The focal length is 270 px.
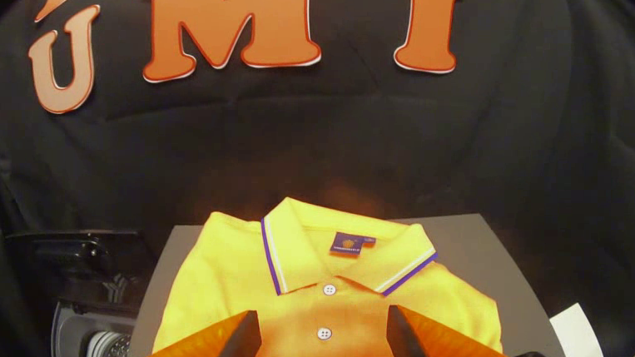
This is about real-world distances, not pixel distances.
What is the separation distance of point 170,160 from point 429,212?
761mm

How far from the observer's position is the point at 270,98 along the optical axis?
1.830 feet

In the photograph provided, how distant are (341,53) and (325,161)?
29.5 cm

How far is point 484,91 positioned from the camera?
603 mm

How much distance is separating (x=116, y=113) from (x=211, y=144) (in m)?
0.27

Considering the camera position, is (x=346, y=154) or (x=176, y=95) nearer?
(x=176, y=95)

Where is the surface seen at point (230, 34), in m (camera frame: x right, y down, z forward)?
(-0.175, -0.340, 0.462)

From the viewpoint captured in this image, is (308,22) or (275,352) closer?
(275,352)

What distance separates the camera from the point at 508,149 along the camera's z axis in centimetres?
70.5

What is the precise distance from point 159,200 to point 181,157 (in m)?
0.17

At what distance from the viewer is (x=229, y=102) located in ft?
1.79

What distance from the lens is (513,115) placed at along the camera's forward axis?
2.109ft

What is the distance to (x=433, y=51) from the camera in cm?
53.9

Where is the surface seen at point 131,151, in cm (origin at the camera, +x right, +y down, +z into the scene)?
(-46.3, -9.1, 56.8)

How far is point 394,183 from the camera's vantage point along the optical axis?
72.8 centimetres

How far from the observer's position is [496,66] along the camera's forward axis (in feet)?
1.85

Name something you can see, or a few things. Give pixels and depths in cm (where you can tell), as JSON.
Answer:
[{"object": "dark washing machine", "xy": [89, 304]}, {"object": "grey worktop", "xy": [493, 255], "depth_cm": 25.8}, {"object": "folded yellow-orange polo shirt", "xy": [326, 329]}]

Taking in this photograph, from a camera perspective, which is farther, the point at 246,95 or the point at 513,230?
the point at 513,230
